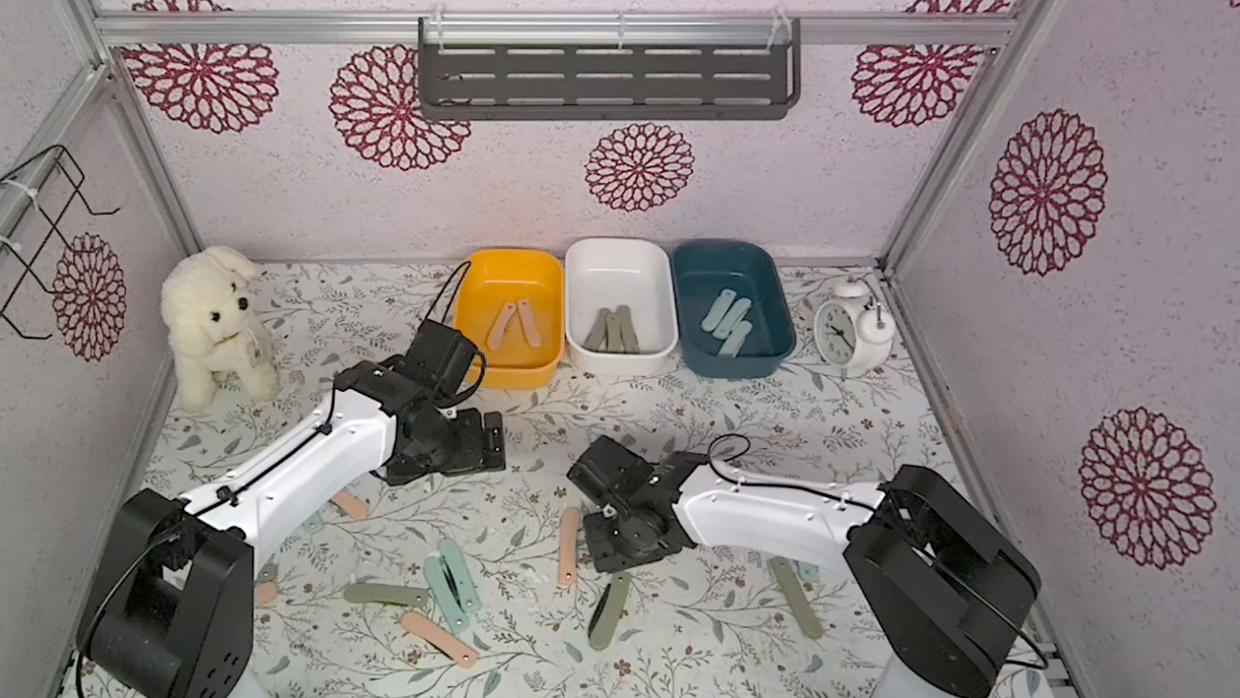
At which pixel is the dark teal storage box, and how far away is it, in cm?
(705, 271), 119.1 cm
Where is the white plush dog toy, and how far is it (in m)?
(212, 326), 0.930 m
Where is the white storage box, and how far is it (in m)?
(607, 272), 1.217 m
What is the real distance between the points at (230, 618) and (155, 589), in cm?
7.1
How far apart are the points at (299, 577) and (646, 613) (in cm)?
42.4
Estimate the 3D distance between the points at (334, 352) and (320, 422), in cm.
56.9
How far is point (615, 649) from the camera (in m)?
0.846
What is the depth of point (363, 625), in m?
0.862
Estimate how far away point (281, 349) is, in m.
1.127
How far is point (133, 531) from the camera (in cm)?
46.0
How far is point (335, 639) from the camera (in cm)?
85.4
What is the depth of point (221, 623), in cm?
45.0
